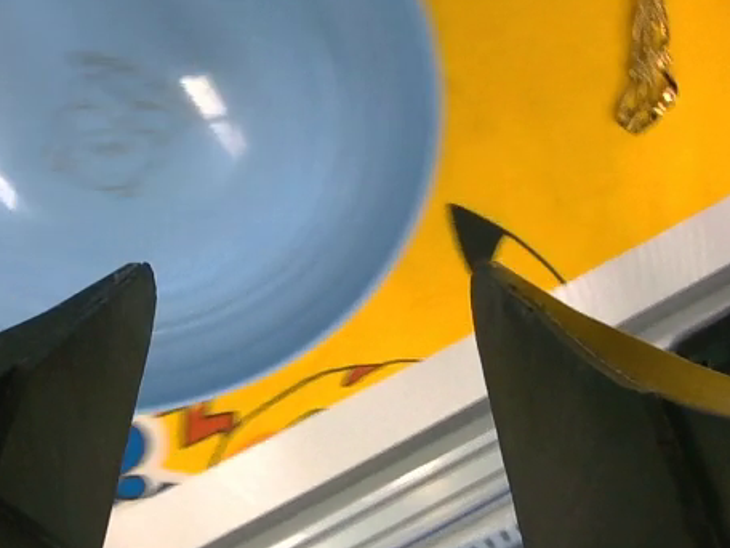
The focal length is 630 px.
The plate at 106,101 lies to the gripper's left.
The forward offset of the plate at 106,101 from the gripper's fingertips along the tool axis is 0.061 meters.
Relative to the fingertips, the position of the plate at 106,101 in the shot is higher.
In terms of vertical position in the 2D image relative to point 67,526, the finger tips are further up.
